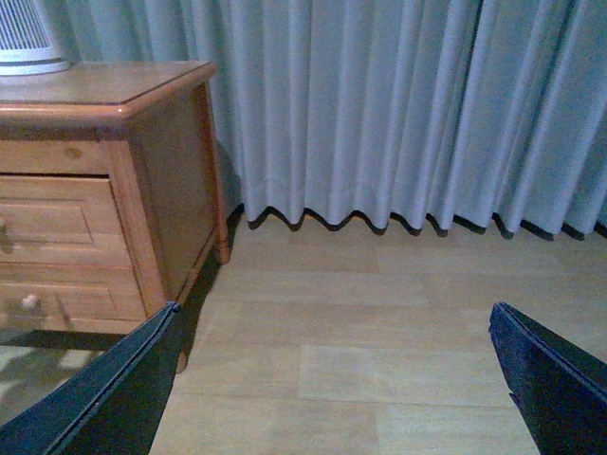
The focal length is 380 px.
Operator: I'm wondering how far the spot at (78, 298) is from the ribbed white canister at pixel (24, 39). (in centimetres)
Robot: Estimated: 48.0 centimetres.
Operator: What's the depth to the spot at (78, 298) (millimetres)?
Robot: 604 millimetres from the camera.
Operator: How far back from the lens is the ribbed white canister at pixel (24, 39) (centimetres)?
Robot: Estimated at 67.4 centimetres.
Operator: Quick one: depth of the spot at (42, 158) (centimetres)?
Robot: Approximately 49.1 centimetres.
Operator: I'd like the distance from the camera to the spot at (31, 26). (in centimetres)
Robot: Its depth is about 67.2 centimetres.
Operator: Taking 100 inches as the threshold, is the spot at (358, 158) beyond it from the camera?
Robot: No.
